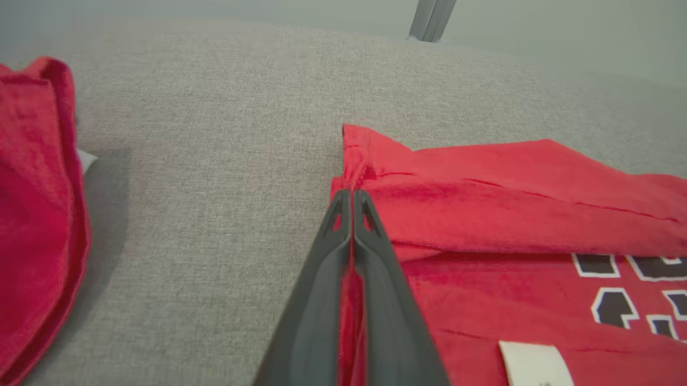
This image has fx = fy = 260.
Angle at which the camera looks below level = 57 deg
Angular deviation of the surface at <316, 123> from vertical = 90 deg
